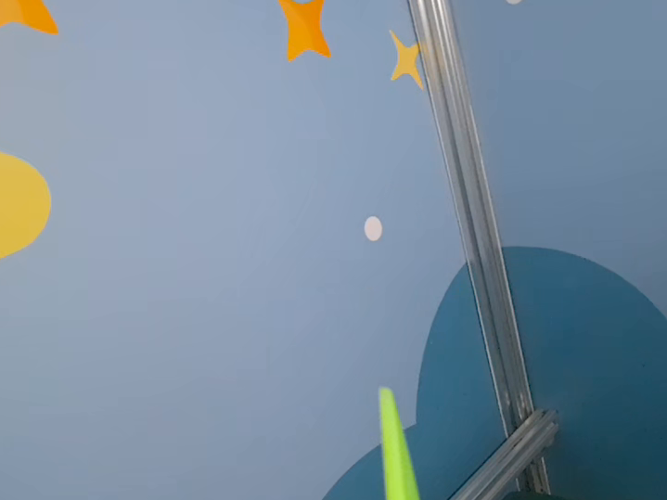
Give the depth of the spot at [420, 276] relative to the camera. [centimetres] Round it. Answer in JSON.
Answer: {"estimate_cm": 73}
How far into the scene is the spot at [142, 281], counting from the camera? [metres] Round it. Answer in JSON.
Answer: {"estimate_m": 0.52}
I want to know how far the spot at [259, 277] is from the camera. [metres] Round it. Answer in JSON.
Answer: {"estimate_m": 0.59}
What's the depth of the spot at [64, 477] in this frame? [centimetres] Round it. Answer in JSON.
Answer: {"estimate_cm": 47}
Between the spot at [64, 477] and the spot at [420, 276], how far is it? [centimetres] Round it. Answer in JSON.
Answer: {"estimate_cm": 41}
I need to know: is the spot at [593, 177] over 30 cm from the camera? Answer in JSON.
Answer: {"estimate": true}
